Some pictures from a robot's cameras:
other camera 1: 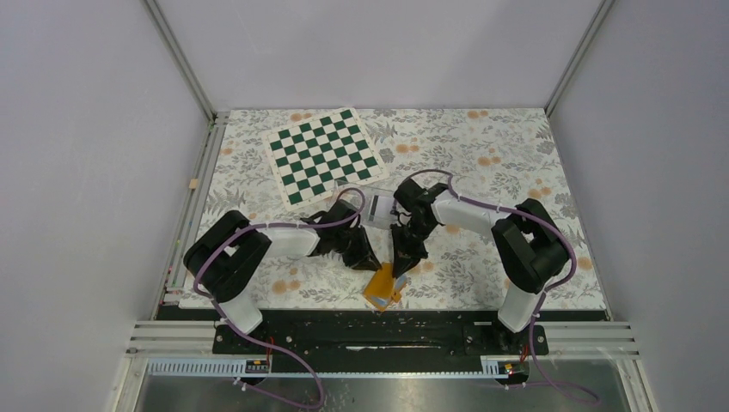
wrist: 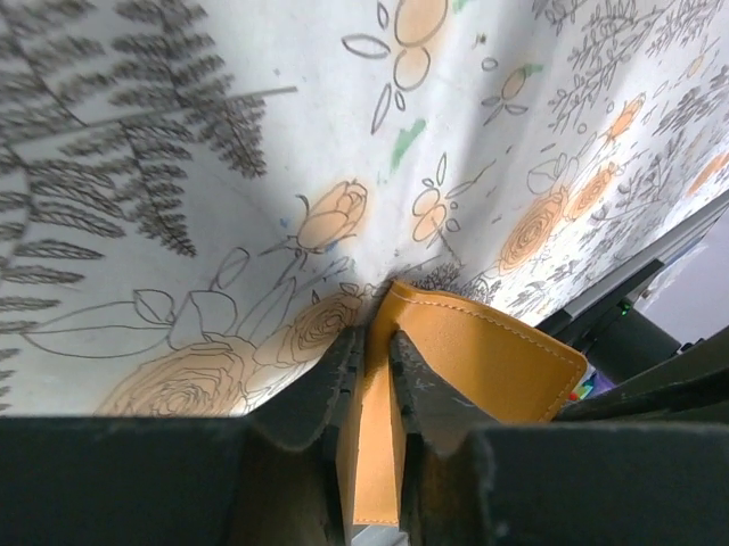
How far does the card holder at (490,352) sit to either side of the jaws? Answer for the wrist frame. 3.7 cm to the right
